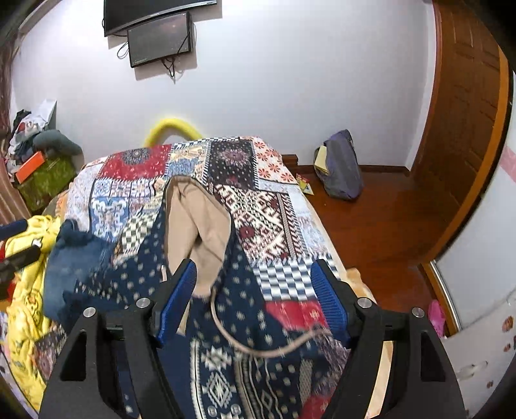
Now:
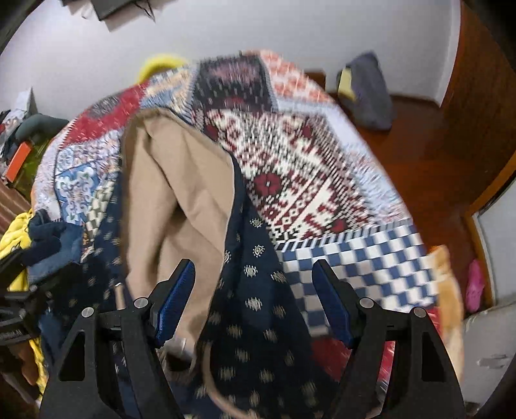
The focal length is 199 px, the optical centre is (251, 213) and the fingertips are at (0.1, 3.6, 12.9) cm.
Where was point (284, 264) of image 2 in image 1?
[252, 271]
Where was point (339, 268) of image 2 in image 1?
[283, 275]
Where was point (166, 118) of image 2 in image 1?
[194, 185]
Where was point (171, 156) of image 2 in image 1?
[195, 208]
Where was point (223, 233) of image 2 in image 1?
[223, 250]
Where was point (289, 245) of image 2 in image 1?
[255, 262]
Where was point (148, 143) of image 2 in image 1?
[180, 197]
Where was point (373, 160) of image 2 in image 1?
[314, 221]
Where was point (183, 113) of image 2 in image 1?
[201, 182]
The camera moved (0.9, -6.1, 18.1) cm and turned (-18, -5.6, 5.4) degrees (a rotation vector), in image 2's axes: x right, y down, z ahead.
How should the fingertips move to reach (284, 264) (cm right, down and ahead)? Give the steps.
Same point in image 1: (252, 271)
Lens distortion: small
Without the rotation = (252, 271) rotated by (18, 5.6, -5.4) degrees = (274, 206)
Parallax in y = 206 - 264 = -58 px
Pixels from centre = 206 - 213 = -7 px
Depth = (focal length * move down - pixels from centre * move ahead) / parallax = (199 * (-6.1) - (-7) * 18.1) / (-58) = (-1213.9 - (-126.7)) / (-58) = -1087.2 / (-58) = 18.7 cm
Right of the camera ~ 3.2 cm
Down from the camera ~ 5.0 cm
From the fingertips = (right, down, depth) - fingertips = (3.2, 5.0, 18.7) - (0.1, 3.6, 12.9) = (3.1, 1.4, 5.8) cm
Between the fingers? no
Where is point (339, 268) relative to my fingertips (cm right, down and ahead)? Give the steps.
Same point in image 1: (283, 275)
Lens distortion: noticeable, but triangulation still works here
Without the rotation = (283, 275) rotated by (18, 5.6, -5.4) degrees = (304, 207)
Parallax in y = 207 - 268 = -61 px
Pixels from centre = 207 - 213 = -6 px
Depth = (focal length * move down - pixels from centre * move ahead) / parallax = (199 * (-6.1) - (-6) * 18.1) / (-61) = (-1213.9 - (-108.6)) / (-61) = -1105.3 / (-61) = 18.1 cm
Right of the camera ~ 8.8 cm
Down from the camera ~ 5.6 cm
From the fingertips = (right, down, depth) - fingertips = (8.8, 5.6, 18.1) - (0.1, 3.6, 12.9) = (8.7, 2.0, 5.2) cm
Between the fingers? no
